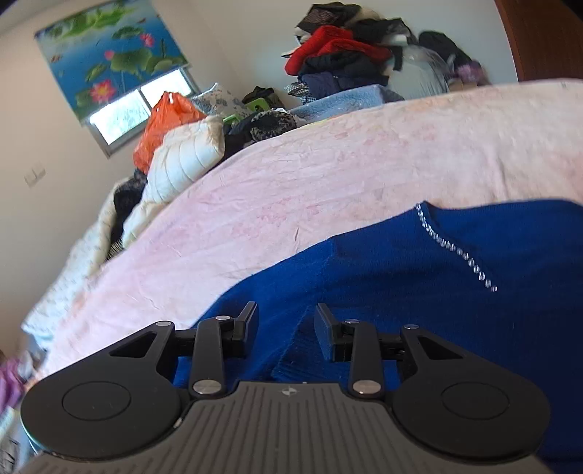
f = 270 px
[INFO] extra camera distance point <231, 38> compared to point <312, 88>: 71.0 centimetres.
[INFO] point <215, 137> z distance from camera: 75.7 centimetres.
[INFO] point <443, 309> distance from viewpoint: 16.5 centimetres.
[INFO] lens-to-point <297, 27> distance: 155.5 centimetres.
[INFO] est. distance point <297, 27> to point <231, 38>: 107.5 centimetres.
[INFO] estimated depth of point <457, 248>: 19.6 centimetres.
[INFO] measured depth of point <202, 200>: 61.2 centimetres.
